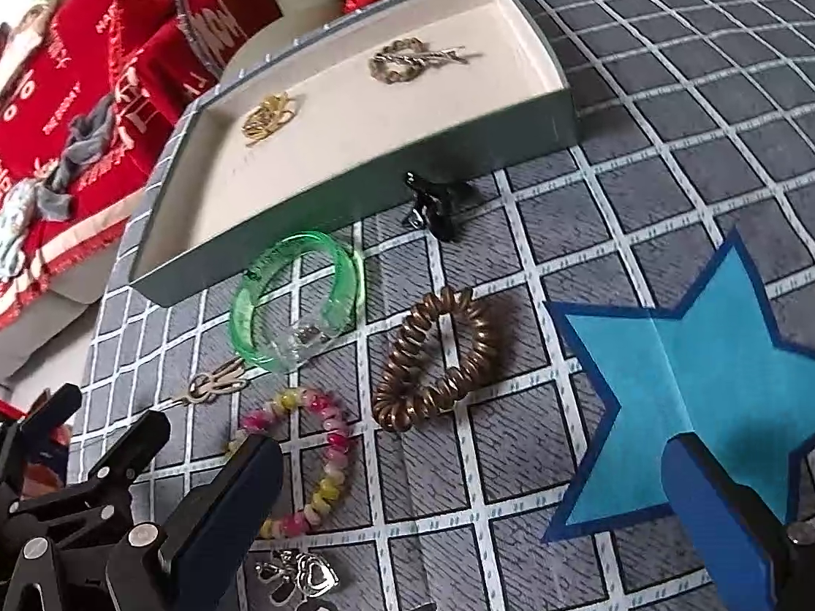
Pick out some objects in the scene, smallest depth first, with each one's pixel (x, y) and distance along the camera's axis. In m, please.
silver heart pendant: [315, 577]; 0.148 m
metal hair clip: [306, 572]; 0.150 m
brown spiral hair tie: [397, 403]; 0.153 m
colorful beaded bracelet: [264, 419]; 0.185 m
green bangle: [310, 336]; 0.192 m
metal hair clip: [228, 378]; 0.209 m
gold brooch: [275, 110]; 0.316 m

